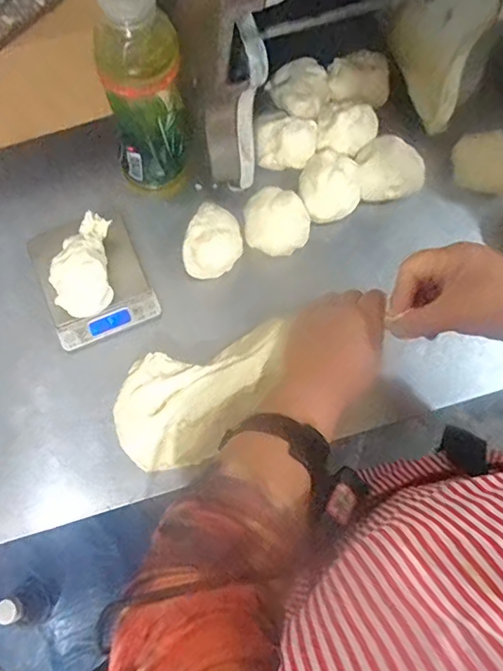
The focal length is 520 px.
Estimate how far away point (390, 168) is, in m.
0.521
